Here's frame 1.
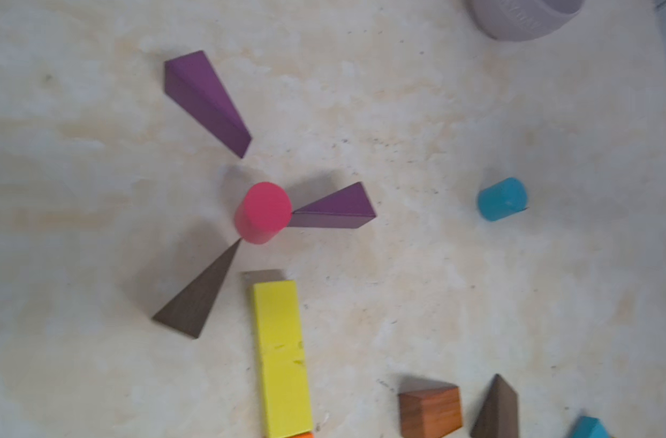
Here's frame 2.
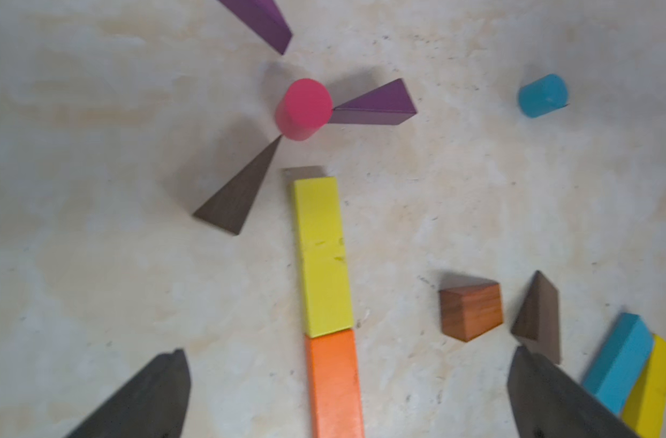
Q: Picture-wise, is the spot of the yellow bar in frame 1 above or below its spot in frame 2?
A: below
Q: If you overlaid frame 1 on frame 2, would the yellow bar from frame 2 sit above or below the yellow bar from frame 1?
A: above
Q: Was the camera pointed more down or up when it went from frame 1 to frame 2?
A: down
